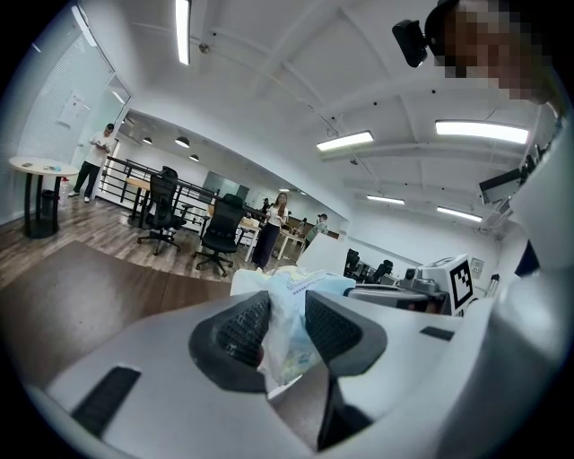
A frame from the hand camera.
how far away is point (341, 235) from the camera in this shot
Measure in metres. about 5.81m
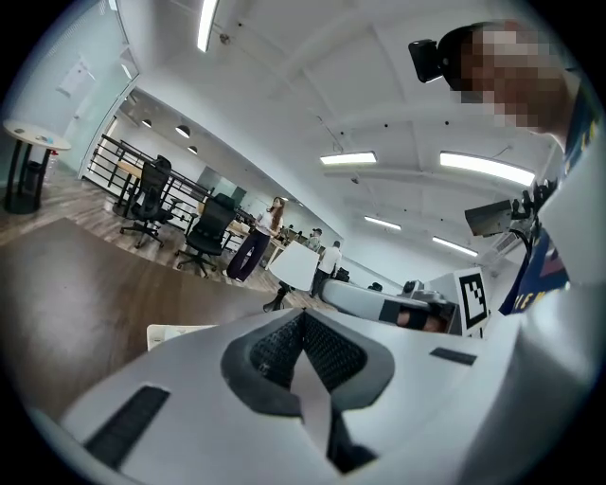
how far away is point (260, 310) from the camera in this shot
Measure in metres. about 0.62m
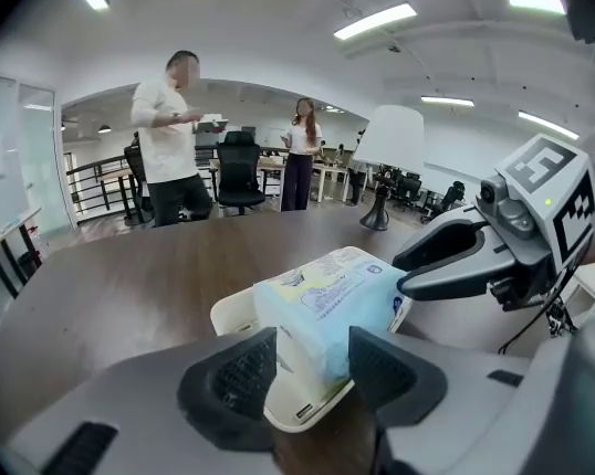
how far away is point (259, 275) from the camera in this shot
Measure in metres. about 0.27m
